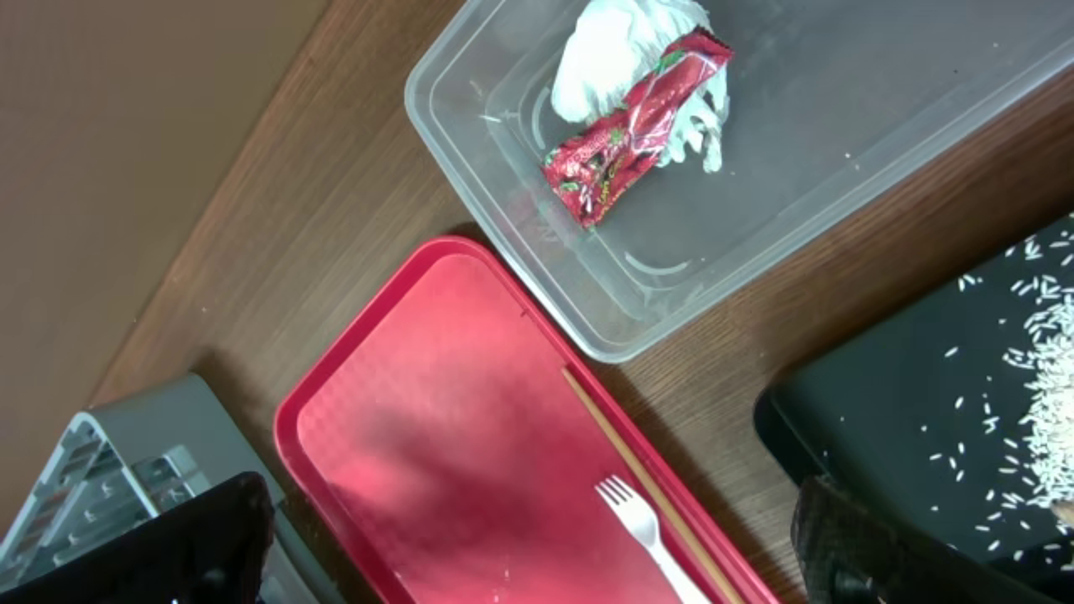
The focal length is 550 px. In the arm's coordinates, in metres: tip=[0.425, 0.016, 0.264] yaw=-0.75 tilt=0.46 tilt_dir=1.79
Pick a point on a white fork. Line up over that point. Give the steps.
White fork: pixel (631, 509)
Where the gripper would land: (676, 316)
Gap right in the picture: about -0.035 m
Gap up in the picture: about -0.157 m
Picture right, in the arm's axes = (cos(yaw), sin(yaw)) = (cos(-0.75), sin(-0.75)) = (0.732, -0.682)
Picture up, in the arm's axes = (-sin(yaw), cos(yaw)) = (0.682, 0.732)
Move = gap right * picture right + gap up * picture up = -0.035 * (0.732, -0.682) + (-0.157) * (0.682, 0.732) = (-0.133, -0.091) m
New position = tip + move = (0.425, 0.016) + (-0.133, -0.091) = (0.292, -0.075) m
Length of the move = sqrt((-0.133)^2 + (-0.091)^2) = 0.161 m
Lined up before moving (within 0.02 m)? 0.161 >= 0.02, so no
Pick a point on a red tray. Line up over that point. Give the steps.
Red tray: pixel (448, 453)
Where the gripper would land: (676, 316)
Gap right in the picture: about -0.186 m
Gap up in the picture: about -0.148 m
Picture right, in the arm's axes = (cos(yaw), sin(yaw)) = (cos(-0.75), sin(-0.75)) = (0.732, -0.682)
Picture up, in the arm's axes = (-sin(yaw), cos(yaw)) = (0.682, 0.732)
Move = gap right * picture right + gap up * picture up = -0.186 * (0.732, -0.682) + (-0.148) * (0.682, 0.732) = (-0.237, 0.019) m
New position = tip + move = (0.425, 0.016) + (-0.237, 0.019) = (0.188, 0.035) m
Length of the move = sqrt((-0.237)^2 + 0.019^2) = 0.238 m
Lined up before moving (within 0.02 m)? 0.238 >= 0.02, so no
